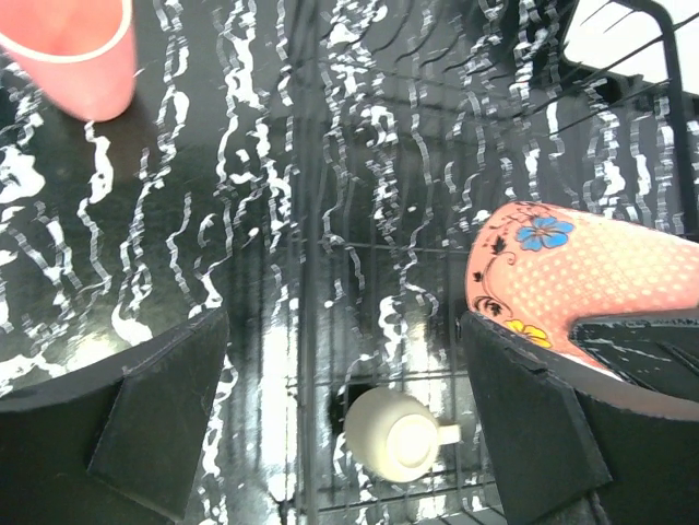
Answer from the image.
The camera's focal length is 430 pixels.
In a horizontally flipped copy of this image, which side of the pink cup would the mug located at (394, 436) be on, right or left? left
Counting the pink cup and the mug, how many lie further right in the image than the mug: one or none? none
